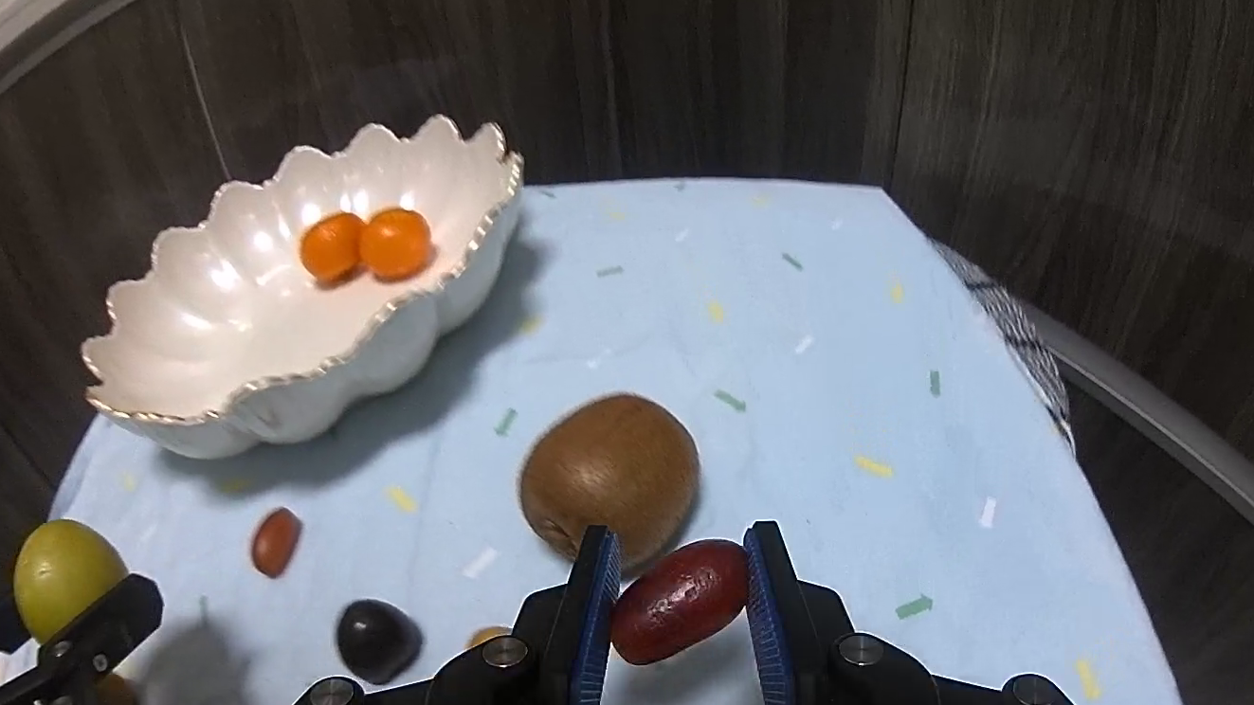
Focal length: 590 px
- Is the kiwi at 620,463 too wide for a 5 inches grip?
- No
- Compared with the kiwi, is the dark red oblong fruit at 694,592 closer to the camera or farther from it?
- Closer
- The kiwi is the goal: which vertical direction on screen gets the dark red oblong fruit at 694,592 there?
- Up
